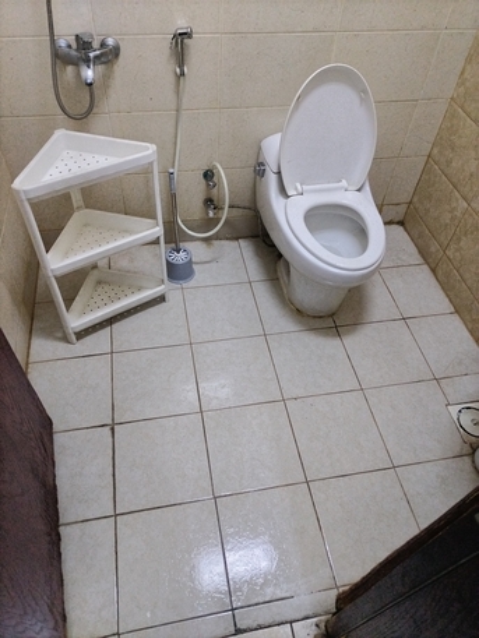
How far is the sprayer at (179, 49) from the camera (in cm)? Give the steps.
Edges: (187, 26), (178, 78)
Physical span: about 17.0 cm
Apparent span = sqrt((187 - 178)^2 + (78 - 26)^2) = 53 px
Focal length: about 480 px
Depth = focal length * physical span / apparent span = 480 * 17.0 / 53 = 154.0 cm
